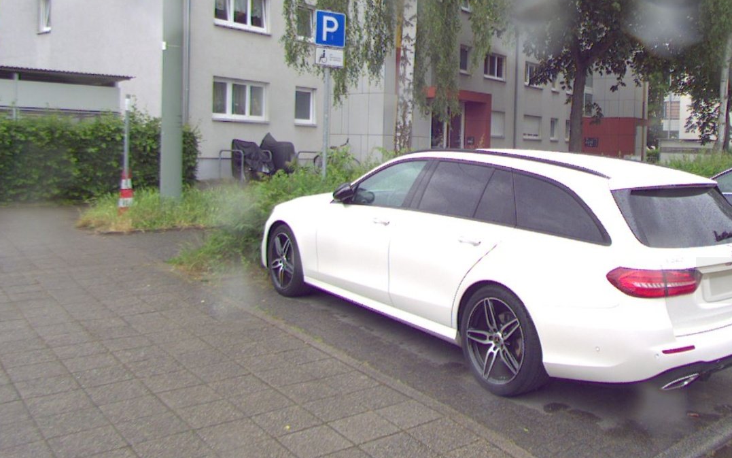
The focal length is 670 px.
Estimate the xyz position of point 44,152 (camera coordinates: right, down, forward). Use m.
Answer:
(-5.68, -1.36, 12.83)

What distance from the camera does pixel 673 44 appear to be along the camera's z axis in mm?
22842

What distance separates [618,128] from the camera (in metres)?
37.0

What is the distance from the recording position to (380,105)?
21729 mm

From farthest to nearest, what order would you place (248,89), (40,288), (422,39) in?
(248,89)
(422,39)
(40,288)

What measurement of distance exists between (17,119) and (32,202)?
1800mm

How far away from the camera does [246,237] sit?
758 centimetres

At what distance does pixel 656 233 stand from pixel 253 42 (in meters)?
18.5

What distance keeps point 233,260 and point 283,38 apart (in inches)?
230

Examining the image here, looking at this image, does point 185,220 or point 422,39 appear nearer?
point 185,220

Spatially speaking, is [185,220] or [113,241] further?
[185,220]

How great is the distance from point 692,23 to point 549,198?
21143 mm

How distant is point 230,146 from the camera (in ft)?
66.7

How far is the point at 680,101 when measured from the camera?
194 feet

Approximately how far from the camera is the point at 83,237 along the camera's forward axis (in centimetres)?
929

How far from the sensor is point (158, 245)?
343 inches

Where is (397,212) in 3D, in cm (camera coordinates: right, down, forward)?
(25, -12, 520)

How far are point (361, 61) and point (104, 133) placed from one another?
199 inches

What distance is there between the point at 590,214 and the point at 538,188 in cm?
48

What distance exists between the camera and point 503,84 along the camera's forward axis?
104 ft

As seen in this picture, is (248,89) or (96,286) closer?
(96,286)

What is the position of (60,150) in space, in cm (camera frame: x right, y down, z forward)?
(-547, -141, 1299)

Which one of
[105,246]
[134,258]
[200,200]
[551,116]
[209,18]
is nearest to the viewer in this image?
[134,258]
